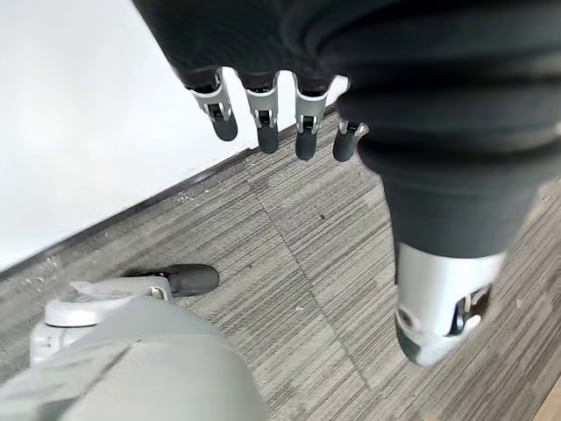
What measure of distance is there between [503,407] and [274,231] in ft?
2.970

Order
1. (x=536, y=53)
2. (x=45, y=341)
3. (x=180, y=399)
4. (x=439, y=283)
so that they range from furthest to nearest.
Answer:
(x=45, y=341)
(x=180, y=399)
(x=439, y=283)
(x=536, y=53)

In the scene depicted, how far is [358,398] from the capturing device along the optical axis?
0.672 meters

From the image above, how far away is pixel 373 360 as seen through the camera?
0.698 m

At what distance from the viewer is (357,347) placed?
0.687m

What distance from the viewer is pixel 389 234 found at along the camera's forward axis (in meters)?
0.760

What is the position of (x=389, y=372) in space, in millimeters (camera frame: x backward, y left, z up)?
(-709, -265, -378)

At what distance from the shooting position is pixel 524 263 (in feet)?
3.075

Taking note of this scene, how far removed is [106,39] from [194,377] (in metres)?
0.313

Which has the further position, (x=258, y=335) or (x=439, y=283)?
(x=258, y=335)

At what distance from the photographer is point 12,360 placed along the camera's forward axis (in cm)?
47.2

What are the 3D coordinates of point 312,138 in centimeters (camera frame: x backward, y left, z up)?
(-18.2, -1.7, 5.8)

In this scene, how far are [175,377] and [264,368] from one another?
0.543 meters

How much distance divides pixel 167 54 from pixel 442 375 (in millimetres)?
952

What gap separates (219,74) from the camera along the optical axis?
109mm

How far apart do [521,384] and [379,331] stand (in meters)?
0.591

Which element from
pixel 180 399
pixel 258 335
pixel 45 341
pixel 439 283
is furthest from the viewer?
pixel 258 335

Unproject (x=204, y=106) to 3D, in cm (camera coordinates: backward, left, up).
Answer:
(-13.5, 4.0, 5.9)

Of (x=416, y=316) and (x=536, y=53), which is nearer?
(x=536, y=53)

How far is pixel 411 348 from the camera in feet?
0.284

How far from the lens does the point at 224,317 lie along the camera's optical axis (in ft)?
1.954

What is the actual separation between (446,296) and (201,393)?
109 mm

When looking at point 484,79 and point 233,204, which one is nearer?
point 484,79
